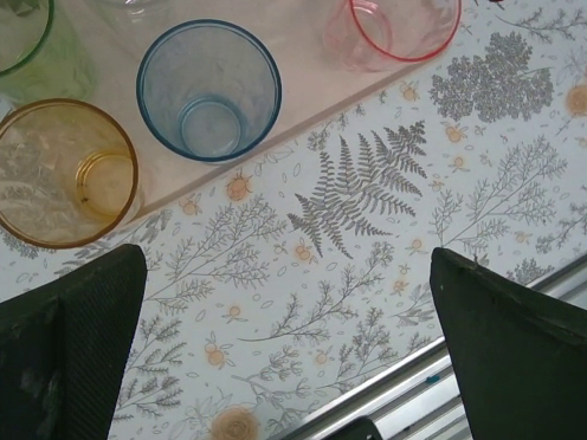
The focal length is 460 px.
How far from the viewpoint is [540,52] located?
0.457 meters

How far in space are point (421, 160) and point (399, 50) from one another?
10.5 cm

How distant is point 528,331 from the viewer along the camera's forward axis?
0.090 meters

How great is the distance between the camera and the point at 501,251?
0.452m

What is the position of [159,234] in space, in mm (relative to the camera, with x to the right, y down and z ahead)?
(-116, 12, 397)

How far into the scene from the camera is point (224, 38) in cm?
27.8

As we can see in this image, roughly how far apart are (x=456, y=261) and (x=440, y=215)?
0.326 metres

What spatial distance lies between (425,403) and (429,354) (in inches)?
1.81

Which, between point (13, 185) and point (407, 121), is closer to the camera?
point (13, 185)

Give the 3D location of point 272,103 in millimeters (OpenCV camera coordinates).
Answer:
(-13, -71, 278)

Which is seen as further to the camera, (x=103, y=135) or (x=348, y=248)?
(x=348, y=248)

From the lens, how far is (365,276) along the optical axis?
42.9cm

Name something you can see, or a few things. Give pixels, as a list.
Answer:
- amber glass [59,173]

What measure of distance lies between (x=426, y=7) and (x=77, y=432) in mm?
443

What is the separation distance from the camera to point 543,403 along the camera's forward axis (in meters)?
0.085

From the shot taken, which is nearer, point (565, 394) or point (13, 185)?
point (565, 394)

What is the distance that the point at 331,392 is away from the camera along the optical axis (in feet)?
1.394

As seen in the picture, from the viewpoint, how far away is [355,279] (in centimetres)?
42.7
